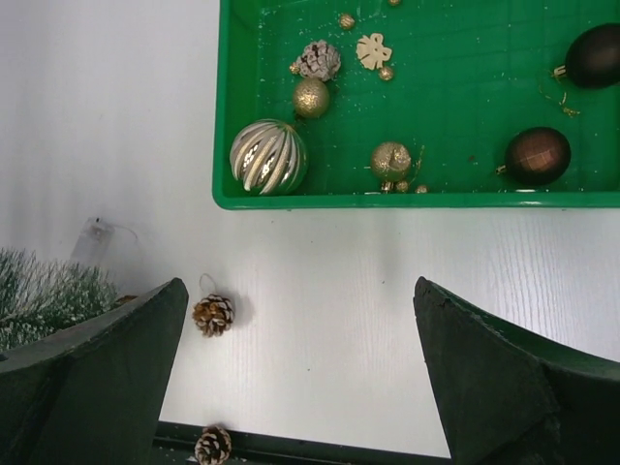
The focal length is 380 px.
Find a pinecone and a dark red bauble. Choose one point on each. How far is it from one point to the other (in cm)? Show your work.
Pinecone: at (214, 446), depth ≈ 40.3 cm
Dark red bauble: at (539, 152), depth ≈ 29.4 cm
Gap across the image ≈ 40.4 cm
Depth gap = 40.3 − 29.4 = 10.9 cm
Total distance = √(gap across the image² + depth gap²) = √(40.4² + 10.9²) = 41.8 cm
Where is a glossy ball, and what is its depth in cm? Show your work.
Location: (311, 96)
Edge pixels: (311, 77), (311, 117)
Apparent span = 117 − 77 = 40 px
Physical span ≈ 3.7 cm
Distance from the camera = focal length × physical span / apparent span = 380 × 3.7 / 40 = 35.1 cm
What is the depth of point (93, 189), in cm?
49.5
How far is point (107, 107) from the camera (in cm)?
49.4
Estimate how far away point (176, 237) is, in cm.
45.1
